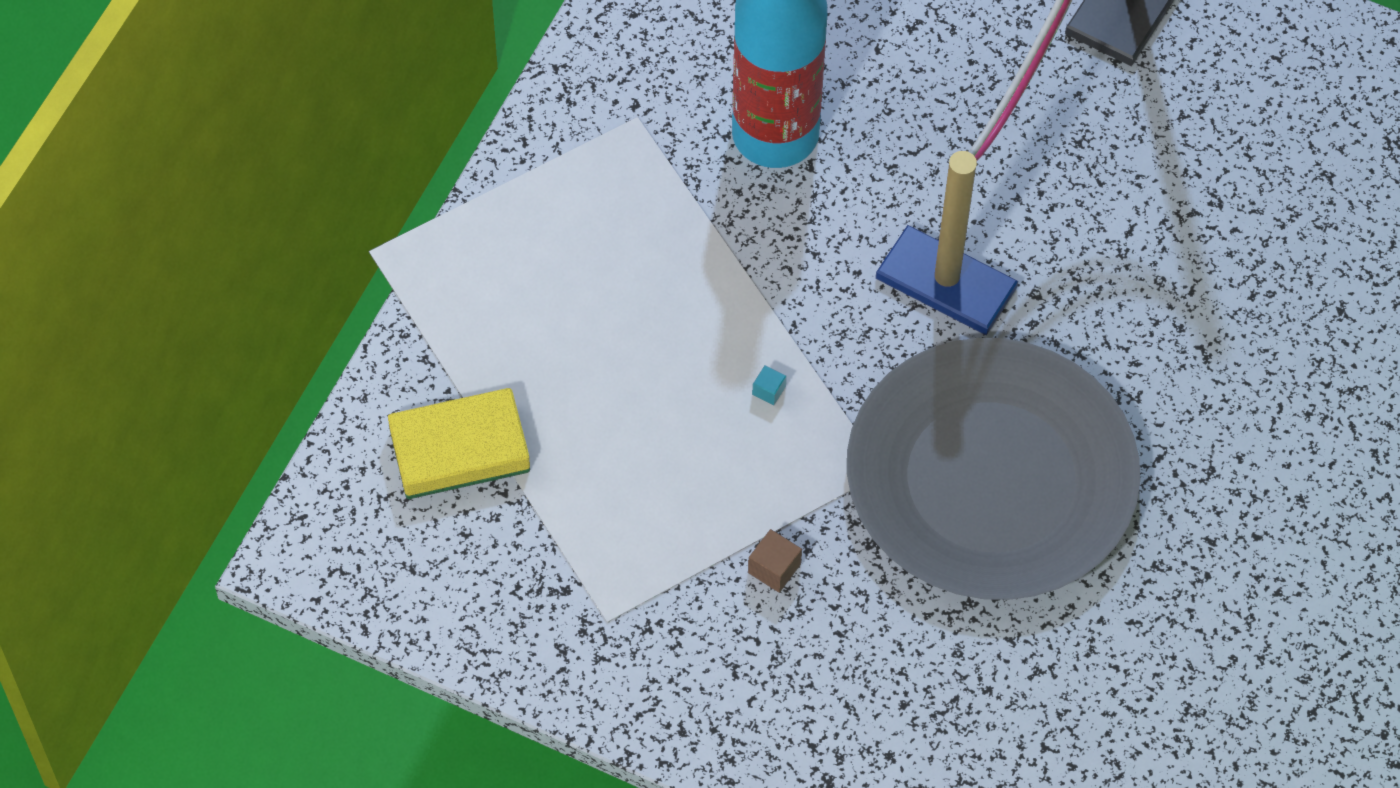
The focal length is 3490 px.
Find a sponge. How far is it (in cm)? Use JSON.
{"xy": [459, 443], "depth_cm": 283.8}
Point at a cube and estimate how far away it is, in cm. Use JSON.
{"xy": [774, 560], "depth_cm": 278.9}
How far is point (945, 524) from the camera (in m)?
2.833
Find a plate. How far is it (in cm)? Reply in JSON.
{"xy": [993, 468], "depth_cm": 285.8}
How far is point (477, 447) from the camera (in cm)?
283.7
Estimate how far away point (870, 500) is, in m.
2.828
